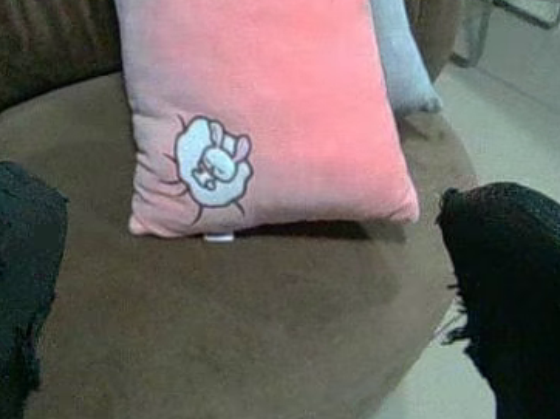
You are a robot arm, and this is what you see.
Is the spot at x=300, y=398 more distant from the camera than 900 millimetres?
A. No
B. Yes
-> A
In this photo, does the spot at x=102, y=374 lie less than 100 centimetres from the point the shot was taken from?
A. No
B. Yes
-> B
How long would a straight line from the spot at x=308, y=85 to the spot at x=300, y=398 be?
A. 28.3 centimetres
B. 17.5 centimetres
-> A
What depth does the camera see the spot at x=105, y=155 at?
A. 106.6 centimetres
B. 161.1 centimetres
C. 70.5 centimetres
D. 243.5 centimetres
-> C
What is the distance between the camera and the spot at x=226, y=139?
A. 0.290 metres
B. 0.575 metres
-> B
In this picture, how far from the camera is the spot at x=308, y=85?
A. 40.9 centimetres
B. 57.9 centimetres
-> B
